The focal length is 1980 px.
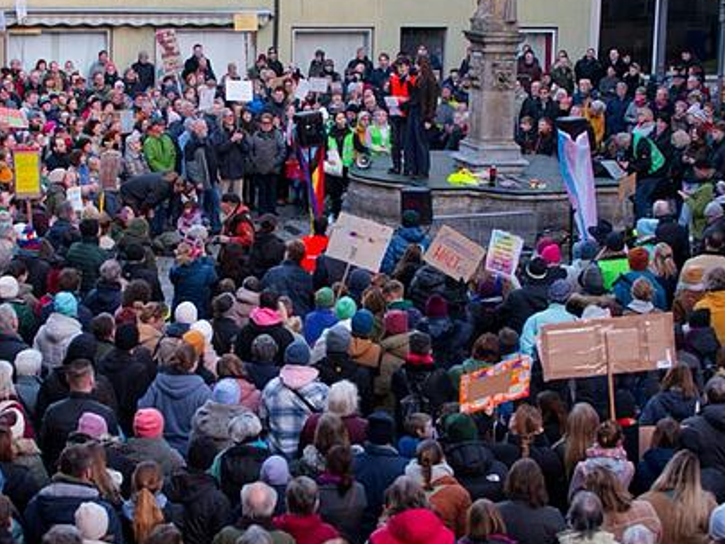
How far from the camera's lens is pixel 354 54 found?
138 ft

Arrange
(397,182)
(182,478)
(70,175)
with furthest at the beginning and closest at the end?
1. (397,182)
2. (70,175)
3. (182,478)

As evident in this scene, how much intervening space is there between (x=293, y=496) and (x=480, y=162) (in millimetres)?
15688

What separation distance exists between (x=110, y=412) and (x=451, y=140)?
17552 mm

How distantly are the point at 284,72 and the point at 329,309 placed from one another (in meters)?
21.0

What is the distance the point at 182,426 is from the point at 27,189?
30.4 ft

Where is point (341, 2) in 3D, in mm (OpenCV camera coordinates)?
(-435, -5654, 41547)

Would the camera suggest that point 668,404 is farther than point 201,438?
Yes

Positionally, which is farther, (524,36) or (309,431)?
(524,36)

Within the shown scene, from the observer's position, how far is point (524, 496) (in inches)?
372

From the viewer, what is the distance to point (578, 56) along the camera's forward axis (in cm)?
4292

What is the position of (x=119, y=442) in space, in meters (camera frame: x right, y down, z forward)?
(-1.32, 0.92, 10.68)

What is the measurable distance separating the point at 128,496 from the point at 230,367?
5.37 ft

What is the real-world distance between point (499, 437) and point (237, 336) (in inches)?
80.8

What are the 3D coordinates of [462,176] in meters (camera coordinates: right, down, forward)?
(1.21, -1.16, 24.14)

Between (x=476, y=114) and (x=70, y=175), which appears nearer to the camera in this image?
(x=70, y=175)

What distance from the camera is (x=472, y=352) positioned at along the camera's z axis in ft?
42.4

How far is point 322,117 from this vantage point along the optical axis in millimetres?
25557

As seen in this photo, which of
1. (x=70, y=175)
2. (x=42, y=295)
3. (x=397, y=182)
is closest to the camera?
(x=42, y=295)

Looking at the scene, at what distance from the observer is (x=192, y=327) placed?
13.1 m

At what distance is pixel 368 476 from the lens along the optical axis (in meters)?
10.2

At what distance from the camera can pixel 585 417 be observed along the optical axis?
1072 centimetres

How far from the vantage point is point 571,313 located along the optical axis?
13.7 metres
